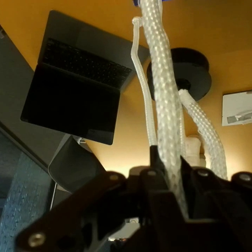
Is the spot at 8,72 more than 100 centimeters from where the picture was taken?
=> yes
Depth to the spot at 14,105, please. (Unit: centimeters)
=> approx. 278.1 centimeters
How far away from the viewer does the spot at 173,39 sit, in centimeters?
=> approx. 75.1 centimeters
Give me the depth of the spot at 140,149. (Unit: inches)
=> approx. 52.4 inches
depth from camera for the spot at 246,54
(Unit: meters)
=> approx. 0.785 meters
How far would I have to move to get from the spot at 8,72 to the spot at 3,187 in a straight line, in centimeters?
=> approx. 163.1 centimeters
